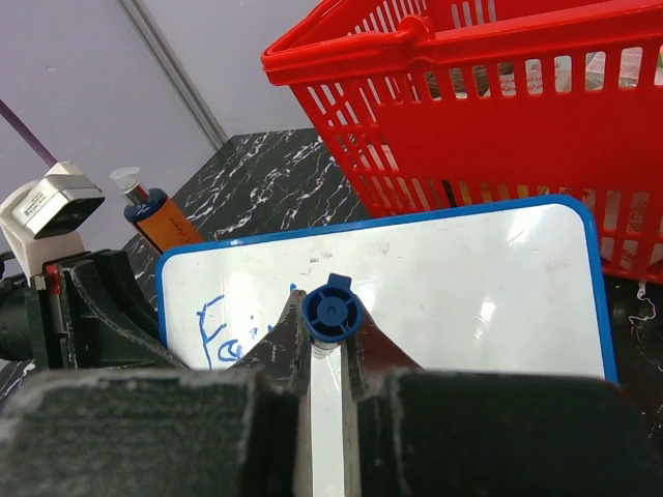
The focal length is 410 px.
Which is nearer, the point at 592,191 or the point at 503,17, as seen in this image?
the point at 592,191

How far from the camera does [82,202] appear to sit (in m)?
0.276

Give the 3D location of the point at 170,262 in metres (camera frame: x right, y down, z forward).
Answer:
(-0.127, 0.007, 0.311)

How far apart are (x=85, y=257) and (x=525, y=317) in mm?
304

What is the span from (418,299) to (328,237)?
71mm

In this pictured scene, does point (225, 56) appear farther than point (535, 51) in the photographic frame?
Yes

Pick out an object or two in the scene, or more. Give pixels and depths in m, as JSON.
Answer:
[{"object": "blue end cap", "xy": [332, 311], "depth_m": 0.097}]

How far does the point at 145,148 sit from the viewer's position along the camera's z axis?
30.83 inches

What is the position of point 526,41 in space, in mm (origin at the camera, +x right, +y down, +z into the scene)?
(102, -113, 214)

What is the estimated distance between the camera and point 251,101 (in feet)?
2.643

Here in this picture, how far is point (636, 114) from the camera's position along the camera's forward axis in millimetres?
225

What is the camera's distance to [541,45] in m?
0.213

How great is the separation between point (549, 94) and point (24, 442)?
0.281m

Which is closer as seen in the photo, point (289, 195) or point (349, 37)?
point (349, 37)

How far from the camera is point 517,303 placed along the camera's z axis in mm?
237

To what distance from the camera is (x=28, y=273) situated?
0.872 ft

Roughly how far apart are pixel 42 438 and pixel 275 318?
0.253 m

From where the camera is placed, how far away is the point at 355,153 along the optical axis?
37.9 centimetres
